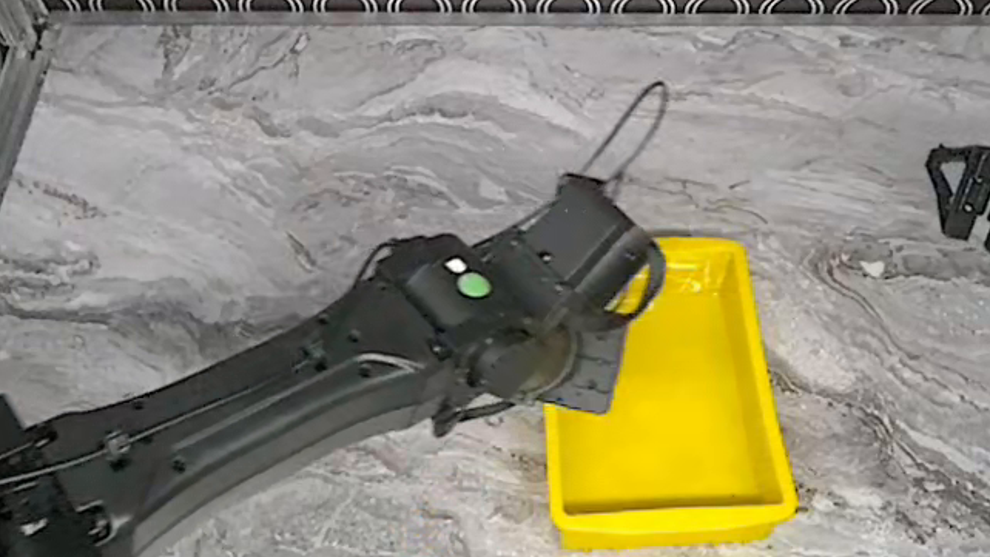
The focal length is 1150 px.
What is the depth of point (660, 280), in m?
0.651
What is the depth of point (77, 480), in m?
0.447
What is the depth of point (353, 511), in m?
0.898
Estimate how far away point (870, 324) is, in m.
1.005
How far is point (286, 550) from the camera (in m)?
0.881
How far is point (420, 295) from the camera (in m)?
0.569
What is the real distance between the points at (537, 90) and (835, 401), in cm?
42.0
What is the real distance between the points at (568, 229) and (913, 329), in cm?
50.7
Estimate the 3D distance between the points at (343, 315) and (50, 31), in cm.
83.6
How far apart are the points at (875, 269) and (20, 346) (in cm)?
75.4
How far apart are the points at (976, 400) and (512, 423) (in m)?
0.387
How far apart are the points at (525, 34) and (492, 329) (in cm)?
68.7
